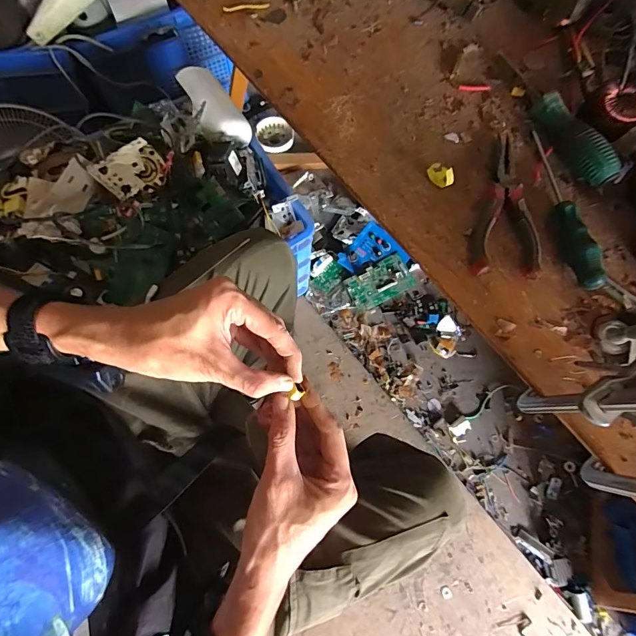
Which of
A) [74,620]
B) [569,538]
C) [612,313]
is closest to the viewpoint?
[74,620]

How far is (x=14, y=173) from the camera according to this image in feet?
2.006

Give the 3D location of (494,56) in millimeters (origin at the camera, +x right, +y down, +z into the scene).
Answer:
(197, -291, 423)

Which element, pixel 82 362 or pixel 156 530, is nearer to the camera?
pixel 82 362

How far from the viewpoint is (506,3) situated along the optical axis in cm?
44.8

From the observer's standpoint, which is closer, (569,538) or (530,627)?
(530,627)

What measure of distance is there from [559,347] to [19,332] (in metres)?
0.443

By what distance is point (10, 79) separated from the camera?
0.896 metres

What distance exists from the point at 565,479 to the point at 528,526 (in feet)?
0.549

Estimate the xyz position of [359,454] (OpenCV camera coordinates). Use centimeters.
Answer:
(6.2, 20.3, 56.4)

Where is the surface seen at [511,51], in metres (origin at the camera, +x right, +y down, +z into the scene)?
(0.220, -0.302, 0.432)

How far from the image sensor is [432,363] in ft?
3.527

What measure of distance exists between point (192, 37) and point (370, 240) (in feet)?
2.440

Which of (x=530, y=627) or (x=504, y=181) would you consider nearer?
(x=504, y=181)

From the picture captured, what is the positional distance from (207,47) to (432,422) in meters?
1.226

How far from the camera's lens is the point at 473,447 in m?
1.017

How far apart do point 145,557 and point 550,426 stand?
1.020 metres

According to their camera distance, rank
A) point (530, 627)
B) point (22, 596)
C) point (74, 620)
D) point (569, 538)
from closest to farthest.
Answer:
point (22, 596) → point (74, 620) → point (530, 627) → point (569, 538)

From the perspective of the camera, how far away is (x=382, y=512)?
449 mm

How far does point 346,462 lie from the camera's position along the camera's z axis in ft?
0.946

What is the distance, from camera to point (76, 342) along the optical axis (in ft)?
0.877

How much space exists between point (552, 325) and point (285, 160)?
3.477 feet

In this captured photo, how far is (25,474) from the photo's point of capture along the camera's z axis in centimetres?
29.0
